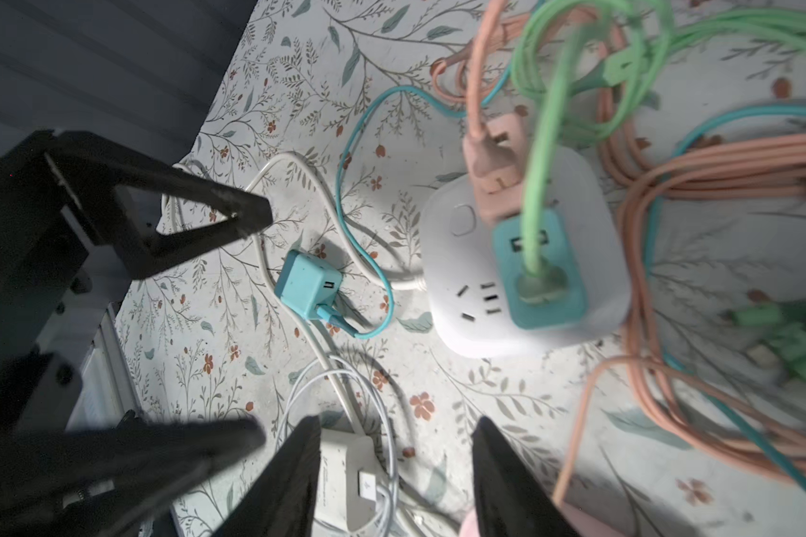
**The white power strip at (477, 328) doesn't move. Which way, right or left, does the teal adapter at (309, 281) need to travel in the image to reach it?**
Right.

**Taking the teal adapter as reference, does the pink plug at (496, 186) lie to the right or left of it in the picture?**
Right.

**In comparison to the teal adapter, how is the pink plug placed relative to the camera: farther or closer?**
Closer.

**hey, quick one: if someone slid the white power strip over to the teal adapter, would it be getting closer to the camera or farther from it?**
Farther.

